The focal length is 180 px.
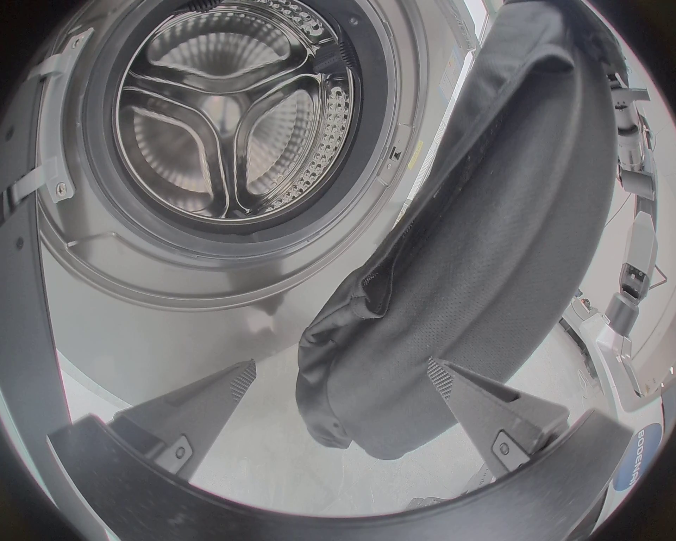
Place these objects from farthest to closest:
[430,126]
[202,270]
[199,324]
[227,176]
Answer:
[227,176] > [430,126] > [199,324] > [202,270]

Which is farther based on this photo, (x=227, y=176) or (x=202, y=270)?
(x=227, y=176)

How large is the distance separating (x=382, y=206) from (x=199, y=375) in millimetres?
453

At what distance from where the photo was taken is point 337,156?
0.267 metres

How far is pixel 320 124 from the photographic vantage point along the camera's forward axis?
39.9cm

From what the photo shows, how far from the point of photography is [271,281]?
244mm

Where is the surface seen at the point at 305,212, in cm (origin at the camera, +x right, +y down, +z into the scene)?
(-4.8, -8.8, 26.9)

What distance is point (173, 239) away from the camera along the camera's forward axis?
0.130 m

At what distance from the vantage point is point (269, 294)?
257mm

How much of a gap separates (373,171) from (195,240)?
0.242m

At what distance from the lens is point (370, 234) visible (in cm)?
34.5

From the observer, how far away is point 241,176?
1.251 feet

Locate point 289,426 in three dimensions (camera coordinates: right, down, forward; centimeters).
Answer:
(-9.8, 31.9, 29.7)

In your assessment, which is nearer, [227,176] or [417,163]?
[417,163]

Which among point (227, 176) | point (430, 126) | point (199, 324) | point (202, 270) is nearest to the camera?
point (202, 270)

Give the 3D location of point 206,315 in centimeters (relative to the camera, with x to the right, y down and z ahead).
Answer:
(-16.3, 5.5, 19.5)

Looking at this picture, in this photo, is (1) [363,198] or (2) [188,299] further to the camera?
(1) [363,198]

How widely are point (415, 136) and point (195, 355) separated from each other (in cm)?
49.3

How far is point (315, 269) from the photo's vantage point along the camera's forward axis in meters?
0.297

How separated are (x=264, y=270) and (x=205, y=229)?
9.2cm

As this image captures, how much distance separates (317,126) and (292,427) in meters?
0.712

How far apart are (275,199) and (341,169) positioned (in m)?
0.260

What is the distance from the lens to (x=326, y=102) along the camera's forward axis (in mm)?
361
